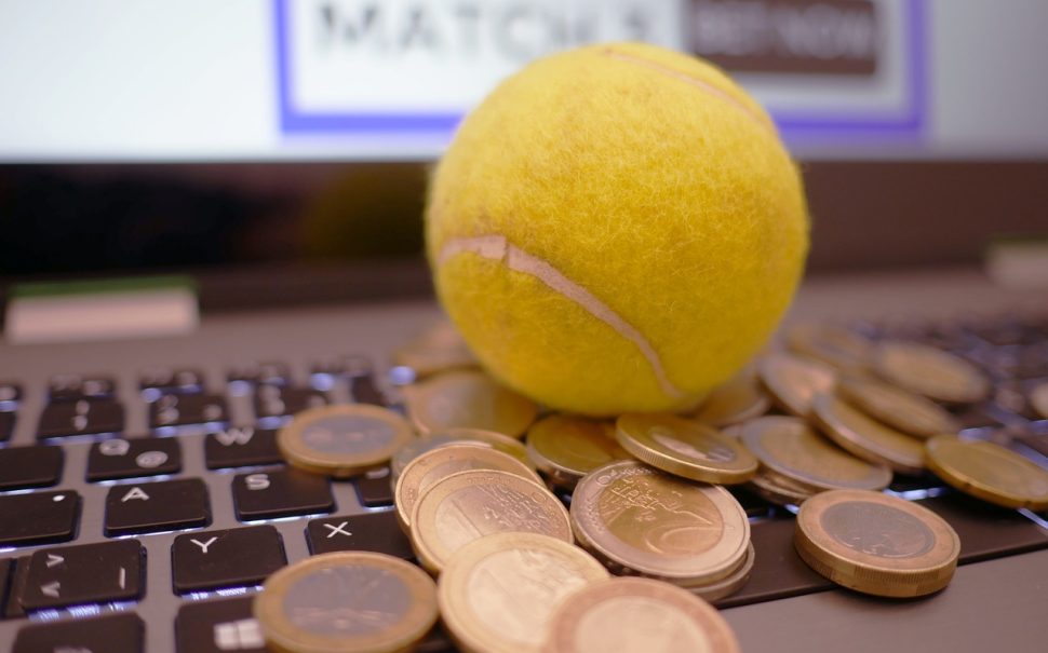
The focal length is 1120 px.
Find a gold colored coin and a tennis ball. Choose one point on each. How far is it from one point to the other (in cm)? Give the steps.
Gold colored coin: pixel (659, 524), depth: about 16.8 cm
Tennis ball: pixel (617, 228), depth: about 17.9 cm
Offset in the image plane: about 4.6 cm
Depth offset = 17.9 - 16.8 = 1.1 cm
Straight-line distance = sqrt(offset in the image plane^2 + depth offset^2) = sqrt(4.6^2 + 1.1^2) = 4.7 cm
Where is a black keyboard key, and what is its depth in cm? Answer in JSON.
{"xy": [84, 574], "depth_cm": 15.4}
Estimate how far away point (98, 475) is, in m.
0.18
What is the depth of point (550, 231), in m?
0.18
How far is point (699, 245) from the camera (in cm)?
18.0
